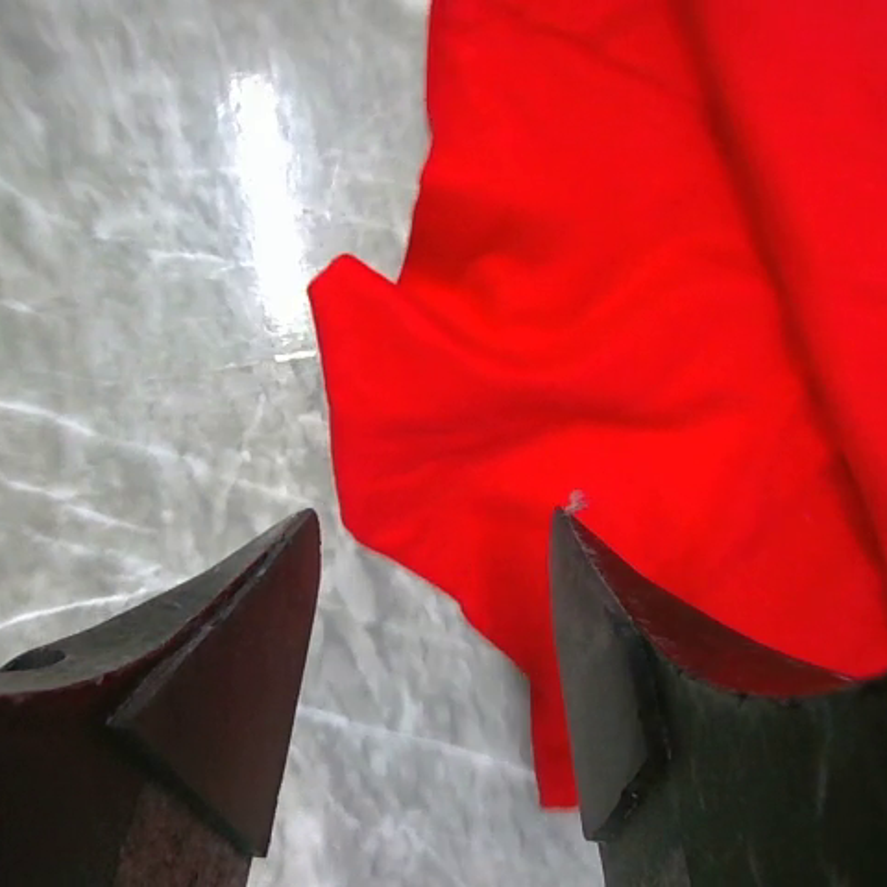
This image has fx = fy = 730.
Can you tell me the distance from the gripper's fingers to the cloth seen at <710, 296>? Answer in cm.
roughly 14.3cm
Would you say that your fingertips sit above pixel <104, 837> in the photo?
yes
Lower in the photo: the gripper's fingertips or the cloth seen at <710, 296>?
the gripper's fingertips
